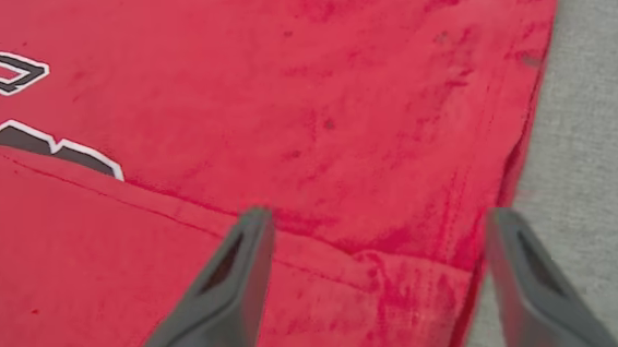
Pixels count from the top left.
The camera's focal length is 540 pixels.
please estimate depth for the spot at (270, 121)
A) 141 millimetres B) 227 millimetres C) 364 millimetres D) 585 millimetres
B)
how much farther is the spot at (15, 116) compared to the spot at (353, 230)
A) 41 millimetres B) 23 millimetres C) 72 millimetres D) 126 millimetres
C)
From where this photo was taken, how far away is the spot at (165, 247)?
A) 141 millimetres B) 415 millimetres C) 289 millimetres D) 202 millimetres
D)
Please compare the spot at (513, 190) and the spot at (579, 50) and say which is nearer to the camera.
A) the spot at (513, 190) B) the spot at (579, 50)
A)
Is the spot at (12, 43) nearer than 200 millimetres to the camera or not?
A) No B) Yes
A)
Tell me the distance between the spot at (270, 121) and the spot at (12, 43).
A) 161 millimetres B) 64 millimetres C) 102 millimetres
A)
